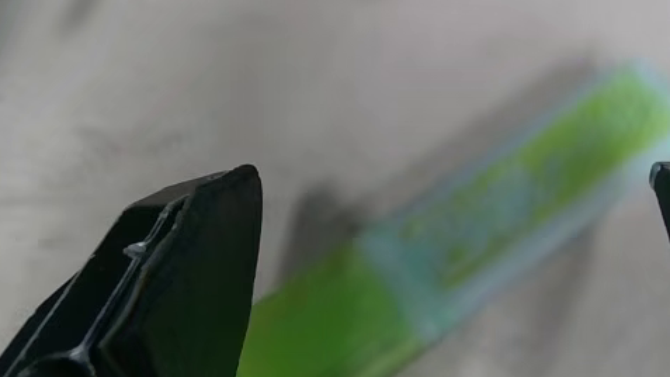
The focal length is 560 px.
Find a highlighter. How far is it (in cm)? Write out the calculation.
Position in the image: (460, 253)
Opposite edges: (416, 203), (484, 294)
Apparent size = √((484 − 416)² + (294 − 203)²) = 114 px
Real size ≈ 2.2 cm
Depth = focal length × real size ÷ apparent size = 560 × 2.2 ÷ 114 = 10.8 cm
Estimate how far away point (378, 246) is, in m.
0.112
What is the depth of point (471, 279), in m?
0.110
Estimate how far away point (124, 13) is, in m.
0.151
